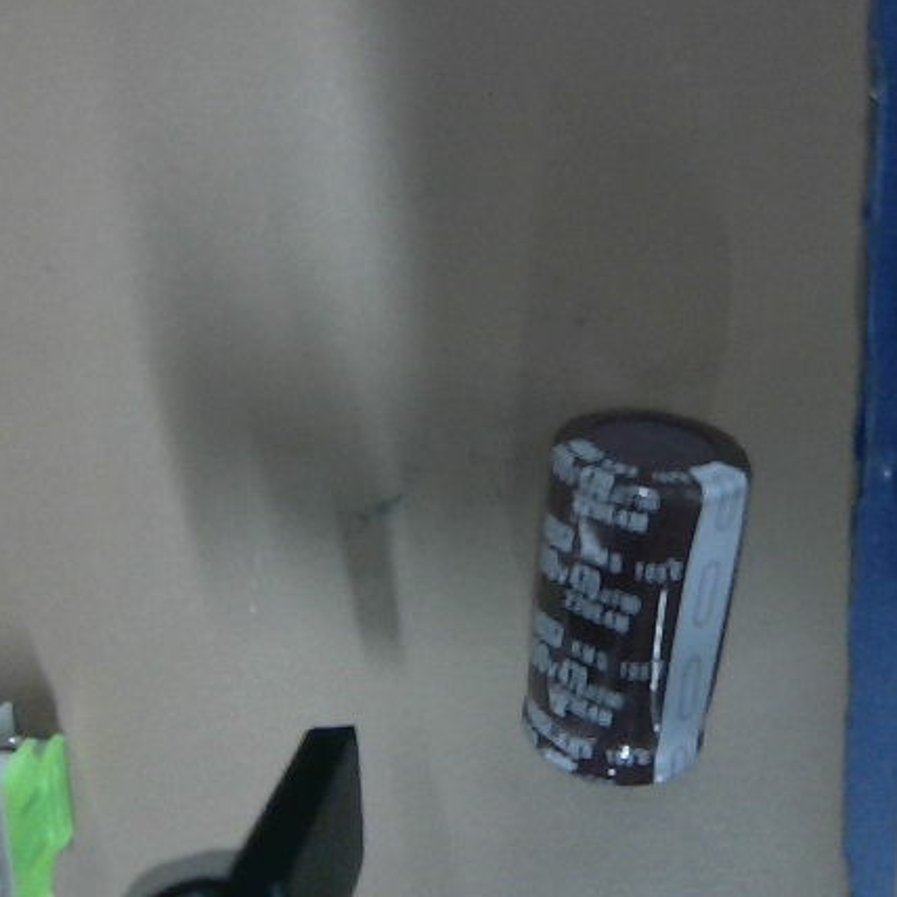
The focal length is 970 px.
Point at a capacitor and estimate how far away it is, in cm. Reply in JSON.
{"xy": [646, 487], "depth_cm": 13.6}
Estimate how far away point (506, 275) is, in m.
0.152
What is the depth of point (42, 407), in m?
0.161
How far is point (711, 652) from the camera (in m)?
0.149
